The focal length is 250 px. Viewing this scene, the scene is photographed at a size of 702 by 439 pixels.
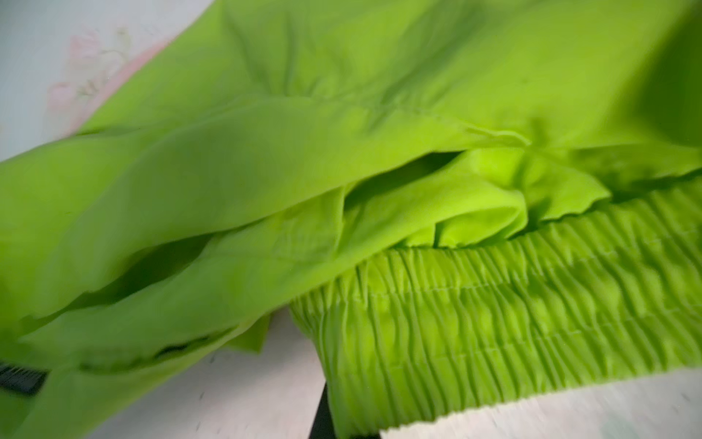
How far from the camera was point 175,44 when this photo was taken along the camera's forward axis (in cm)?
15.5

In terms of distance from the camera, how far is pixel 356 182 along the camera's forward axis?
4.07 inches

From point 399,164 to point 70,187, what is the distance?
189 millimetres

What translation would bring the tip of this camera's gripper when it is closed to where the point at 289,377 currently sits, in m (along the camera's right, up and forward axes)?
(-0.029, -0.022, 0.043)

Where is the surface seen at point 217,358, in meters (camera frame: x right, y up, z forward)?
(-0.073, -0.066, 0.143)

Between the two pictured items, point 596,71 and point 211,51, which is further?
point 211,51

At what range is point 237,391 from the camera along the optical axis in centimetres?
14.1

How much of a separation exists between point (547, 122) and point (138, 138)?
207mm

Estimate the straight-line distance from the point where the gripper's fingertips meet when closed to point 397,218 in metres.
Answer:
0.061

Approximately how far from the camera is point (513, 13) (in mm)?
96

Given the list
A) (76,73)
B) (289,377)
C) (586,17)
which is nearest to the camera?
(586,17)

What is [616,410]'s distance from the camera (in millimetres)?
118

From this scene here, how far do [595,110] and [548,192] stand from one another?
31 millimetres

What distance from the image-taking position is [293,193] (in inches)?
3.85

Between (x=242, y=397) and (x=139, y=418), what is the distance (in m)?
0.070

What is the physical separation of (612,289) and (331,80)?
140 millimetres

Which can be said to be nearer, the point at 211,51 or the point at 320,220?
the point at 320,220

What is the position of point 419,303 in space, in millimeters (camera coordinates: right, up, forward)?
(30, -24, 95)

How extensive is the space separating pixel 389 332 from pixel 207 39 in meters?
0.186

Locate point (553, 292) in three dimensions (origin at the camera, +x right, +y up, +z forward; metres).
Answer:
(0.077, -0.019, 0.090)

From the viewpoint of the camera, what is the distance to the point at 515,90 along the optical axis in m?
0.094

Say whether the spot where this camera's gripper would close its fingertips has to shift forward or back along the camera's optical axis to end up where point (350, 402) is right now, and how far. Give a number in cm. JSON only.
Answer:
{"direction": "back", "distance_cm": 1.8}

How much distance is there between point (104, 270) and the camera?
114 millimetres

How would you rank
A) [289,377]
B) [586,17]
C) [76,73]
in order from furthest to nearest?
[76,73]
[289,377]
[586,17]

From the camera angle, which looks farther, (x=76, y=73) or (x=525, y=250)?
(x=76, y=73)

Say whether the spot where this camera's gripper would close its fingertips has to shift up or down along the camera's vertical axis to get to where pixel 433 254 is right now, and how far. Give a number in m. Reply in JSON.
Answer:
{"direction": "up", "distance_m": 0.044}

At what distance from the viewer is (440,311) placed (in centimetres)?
9.3
